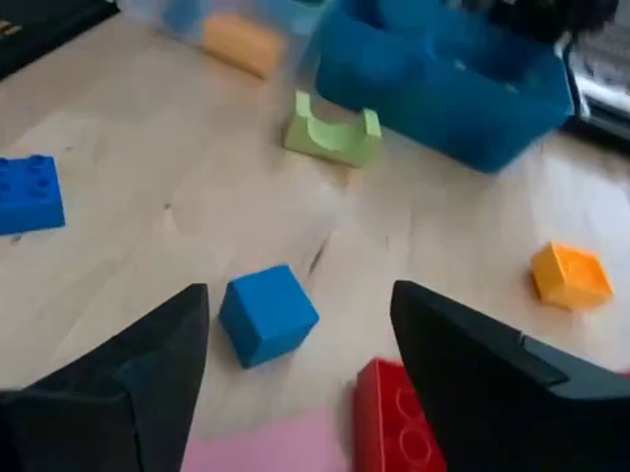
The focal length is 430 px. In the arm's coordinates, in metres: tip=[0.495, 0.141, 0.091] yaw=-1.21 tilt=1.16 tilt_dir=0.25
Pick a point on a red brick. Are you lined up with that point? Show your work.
Red brick: at (395, 413)
Where the gripper would land if lowered vertically: (228, 432)
Gap right in the image ≈ 0.063 m
Gap up in the image ≈ 0.005 m
Image right, in the arm's axes = (cos(yaw), sin(yaw)) = (cos(-1.21), sin(-1.21)) = (0.353, -0.936)
Image up, in the arm's axes = (-sin(yaw), cos(yaw)) = (0.936, 0.353)
Move = gap right × image right + gap up × image up = 0.063 × (0.353, -0.936) + 0.005 × (0.936, 0.353) = (0.027, -0.057) m
Goal = tip + move = (0.495, 0.141) + (0.027, -0.057) = (0.522, 0.084) m
Distance to move = √(0.027² + (-0.057)²) = 0.063 m
Lined up (within 0.02 m)? 0.063 ≥ 0.02, so no
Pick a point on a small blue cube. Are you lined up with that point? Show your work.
Small blue cube: at (268, 315)
Where the gripper would land if lowered vertically: (228, 432)
Gap right in the image ≈ 0.008 m
Gap up in the image ≈ 0.036 m
Image right, in the arm's axes = (cos(yaw), sin(yaw)) = (cos(-1.21), sin(-1.21)) = (0.353, -0.936)
Image up, in the arm's axes = (-sin(yaw), cos(yaw)) = (0.936, 0.353)
Move = gap right × image right + gap up × image up = 0.008 × (0.353, -0.936) + 0.036 × (0.936, 0.353) = (0.037, 0.005) m
Goal = tip + move = (0.495, 0.141) + (0.037, 0.005) = (0.532, 0.146) m
Distance to move = √(0.037² + 0.005²) = 0.037 m
Lined up (within 0.02 m)? 0.037 ≥ 0.02, so no
